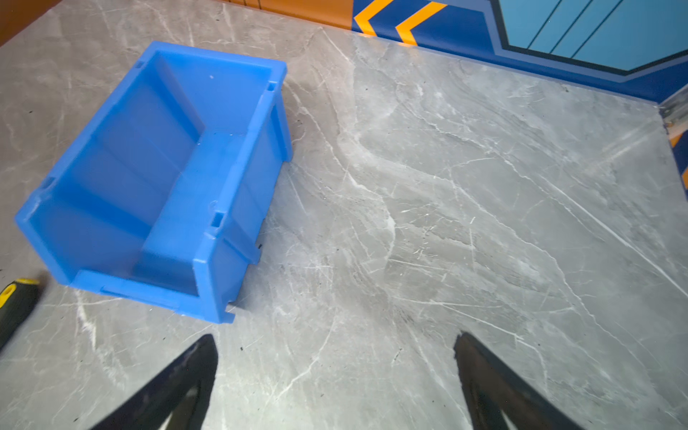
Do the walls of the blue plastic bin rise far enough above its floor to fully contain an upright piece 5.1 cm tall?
yes

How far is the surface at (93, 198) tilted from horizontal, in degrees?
88 degrees

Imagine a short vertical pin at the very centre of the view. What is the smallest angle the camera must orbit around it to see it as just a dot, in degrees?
24 degrees

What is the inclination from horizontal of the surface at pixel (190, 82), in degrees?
88 degrees

